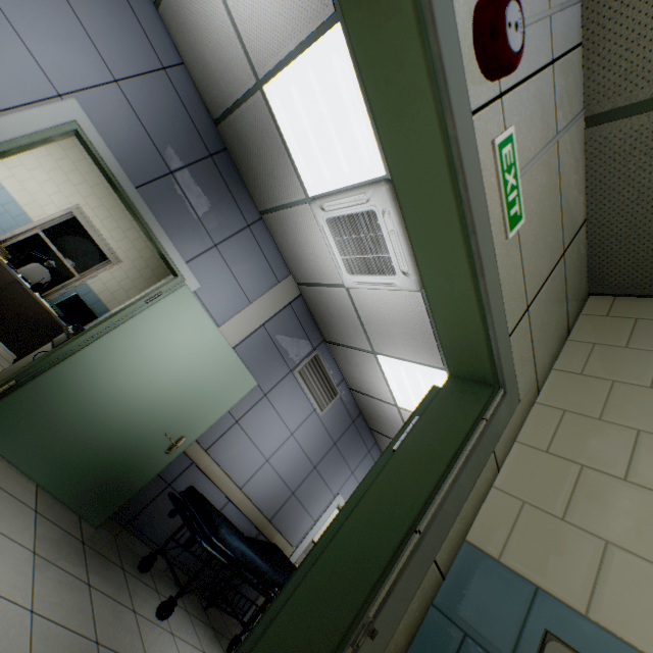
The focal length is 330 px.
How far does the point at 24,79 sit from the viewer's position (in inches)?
101

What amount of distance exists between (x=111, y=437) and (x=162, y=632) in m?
1.70

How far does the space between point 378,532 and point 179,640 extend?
3147 millimetres

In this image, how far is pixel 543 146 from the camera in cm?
130

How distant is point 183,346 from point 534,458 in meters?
3.19

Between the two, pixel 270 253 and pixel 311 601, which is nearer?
pixel 311 601

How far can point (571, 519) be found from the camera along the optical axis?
117 centimetres

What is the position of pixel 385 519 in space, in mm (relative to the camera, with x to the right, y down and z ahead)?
(191, 628, 1061)

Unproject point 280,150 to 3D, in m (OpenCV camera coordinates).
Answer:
(-0.44, -1.66, 3.08)

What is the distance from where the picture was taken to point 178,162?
3344 mm

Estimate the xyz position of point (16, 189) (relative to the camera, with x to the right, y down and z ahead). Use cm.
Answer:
(-582, -258, 614)

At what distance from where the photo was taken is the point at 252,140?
10.7ft

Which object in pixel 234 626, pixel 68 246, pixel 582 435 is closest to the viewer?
pixel 582 435

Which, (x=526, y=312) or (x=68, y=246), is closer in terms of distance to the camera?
(x=526, y=312)

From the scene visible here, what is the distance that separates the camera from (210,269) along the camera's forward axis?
12.1 ft

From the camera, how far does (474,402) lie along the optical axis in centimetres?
129

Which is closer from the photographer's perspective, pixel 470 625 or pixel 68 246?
pixel 470 625

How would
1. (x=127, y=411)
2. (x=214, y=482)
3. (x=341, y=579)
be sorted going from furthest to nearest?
1. (x=214, y=482)
2. (x=127, y=411)
3. (x=341, y=579)

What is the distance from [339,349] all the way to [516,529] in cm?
360

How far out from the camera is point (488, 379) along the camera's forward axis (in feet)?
4.30

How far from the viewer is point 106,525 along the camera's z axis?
3312 mm

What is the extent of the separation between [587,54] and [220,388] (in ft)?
12.4

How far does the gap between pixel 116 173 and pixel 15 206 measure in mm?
5120
